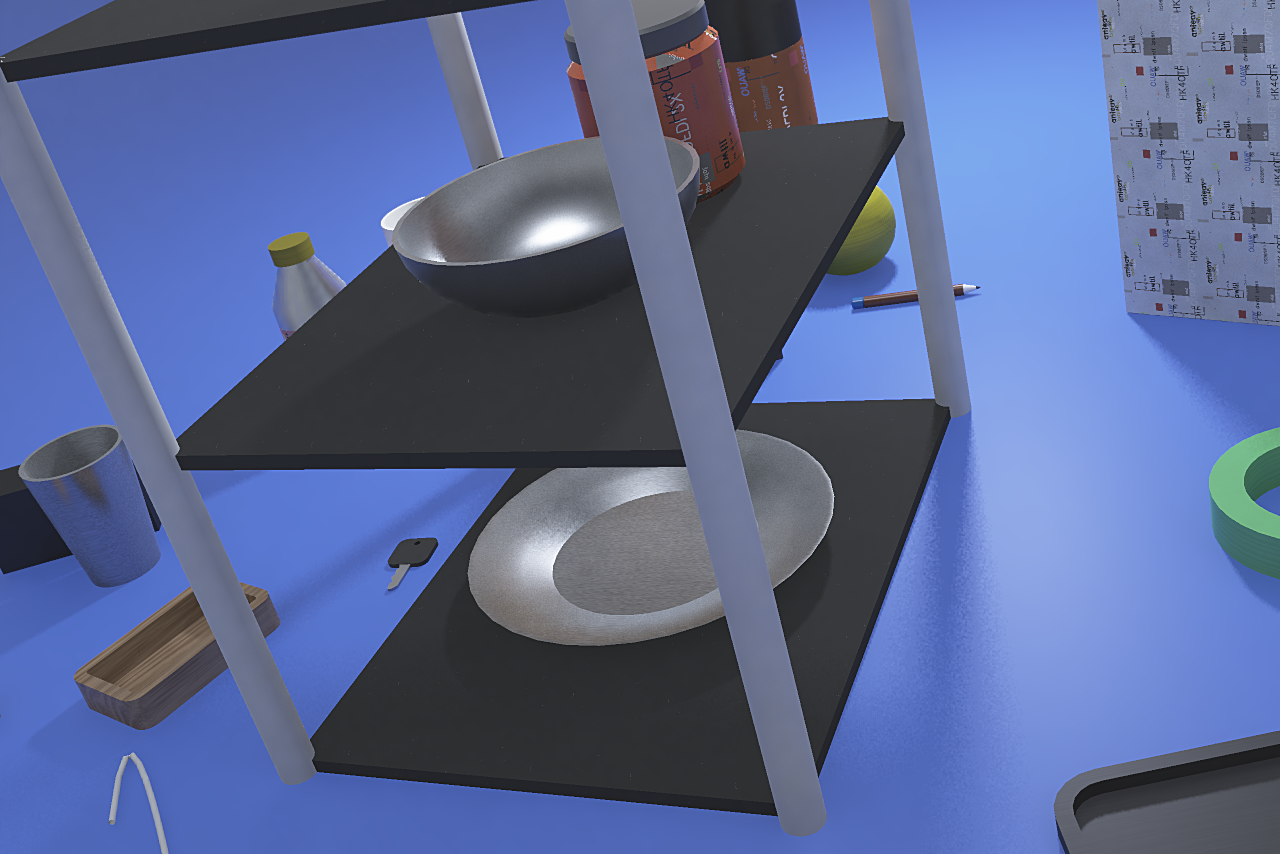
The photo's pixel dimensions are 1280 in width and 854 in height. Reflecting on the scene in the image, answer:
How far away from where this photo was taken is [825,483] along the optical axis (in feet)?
2.743

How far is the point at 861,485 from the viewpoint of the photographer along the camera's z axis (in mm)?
862

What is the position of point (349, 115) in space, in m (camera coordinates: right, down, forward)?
(-0.364, -0.390, 1.895)

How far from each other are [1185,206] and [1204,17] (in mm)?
118

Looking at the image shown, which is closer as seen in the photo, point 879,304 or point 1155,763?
point 1155,763

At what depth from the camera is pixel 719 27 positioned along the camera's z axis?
3.749ft

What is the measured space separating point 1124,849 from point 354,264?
0.988 meters

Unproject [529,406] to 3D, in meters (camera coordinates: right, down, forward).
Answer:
(-0.046, -0.009, 0.636)

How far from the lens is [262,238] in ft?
5.075

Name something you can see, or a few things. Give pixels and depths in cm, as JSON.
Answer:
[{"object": "cup", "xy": [95, 503], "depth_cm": 95.0}, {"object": "bowl", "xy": [530, 222], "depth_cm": 78.2}]

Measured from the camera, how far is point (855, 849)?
2.084 feet

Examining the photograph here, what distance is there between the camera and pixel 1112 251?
1061 millimetres

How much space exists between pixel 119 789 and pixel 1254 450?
0.613 m

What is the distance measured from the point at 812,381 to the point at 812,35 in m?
0.826

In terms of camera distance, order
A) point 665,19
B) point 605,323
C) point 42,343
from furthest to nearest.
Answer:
point 42,343
point 665,19
point 605,323

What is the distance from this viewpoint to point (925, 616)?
75.9 centimetres

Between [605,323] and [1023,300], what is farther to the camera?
[1023,300]

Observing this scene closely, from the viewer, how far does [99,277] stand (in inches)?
25.15
